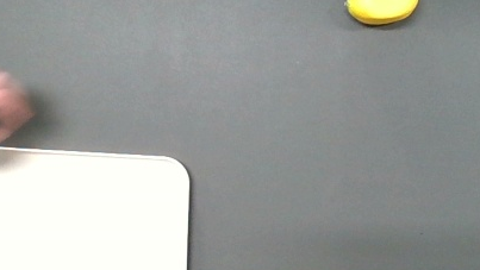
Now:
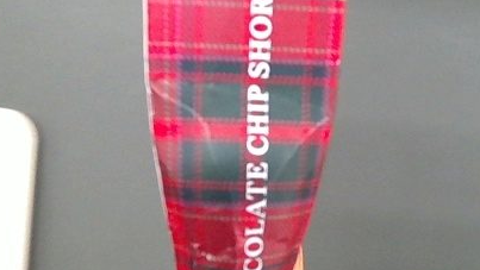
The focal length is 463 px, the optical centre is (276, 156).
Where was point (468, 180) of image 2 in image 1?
out of view
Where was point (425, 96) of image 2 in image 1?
out of view
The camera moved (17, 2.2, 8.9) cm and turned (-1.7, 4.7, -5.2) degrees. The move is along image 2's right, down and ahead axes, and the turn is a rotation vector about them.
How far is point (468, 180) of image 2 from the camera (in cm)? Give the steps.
Match in image 1: out of view, so can't triangulate
Depth by eye: about 51.8 cm
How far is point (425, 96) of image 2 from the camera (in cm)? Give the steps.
Match in image 1: out of view, so can't triangulate
Depth by eye: about 50.5 cm
